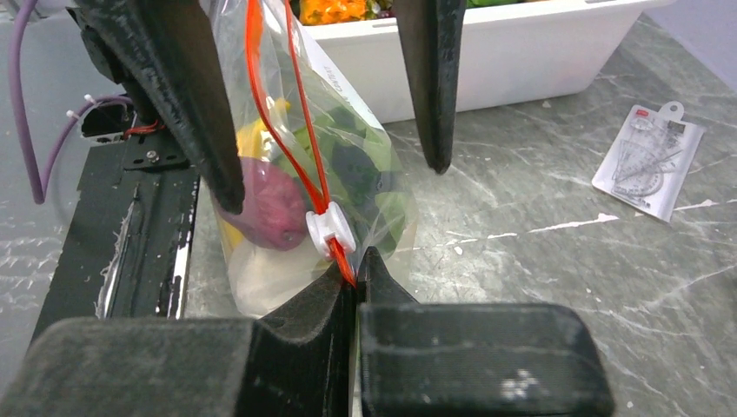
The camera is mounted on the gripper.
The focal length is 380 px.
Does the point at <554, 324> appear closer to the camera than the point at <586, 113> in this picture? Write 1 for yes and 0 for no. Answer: 1
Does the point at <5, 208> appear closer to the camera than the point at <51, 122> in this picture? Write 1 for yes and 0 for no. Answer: 1
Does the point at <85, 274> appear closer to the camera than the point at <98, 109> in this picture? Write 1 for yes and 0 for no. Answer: 1
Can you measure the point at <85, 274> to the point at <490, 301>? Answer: 14.5 inches
